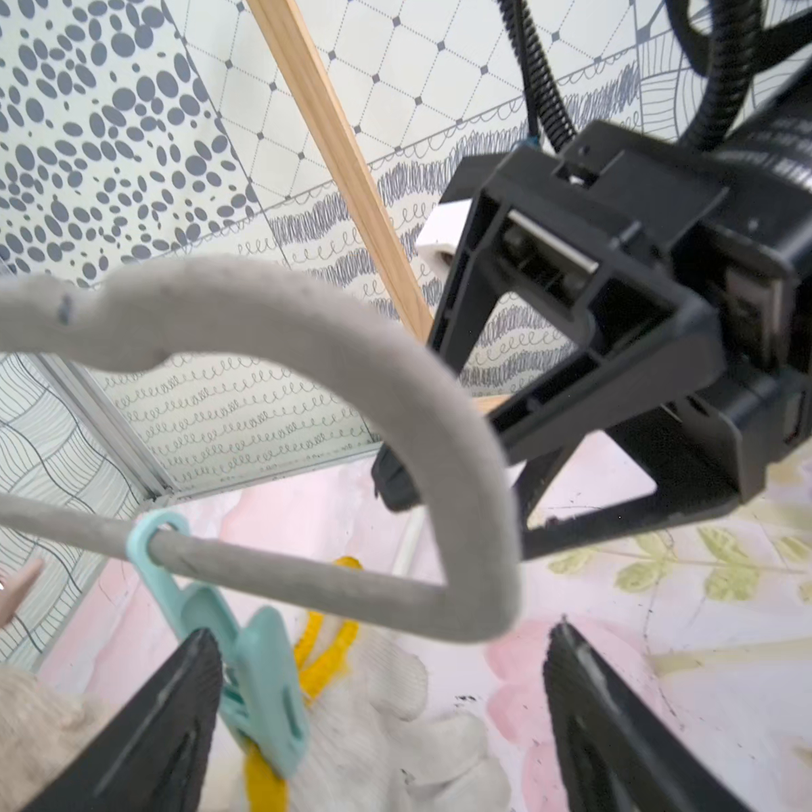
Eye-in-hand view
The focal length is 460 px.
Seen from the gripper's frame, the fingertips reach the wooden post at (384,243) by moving 0.2 cm to the right, 1.8 cm up and 35.3 cm forward.
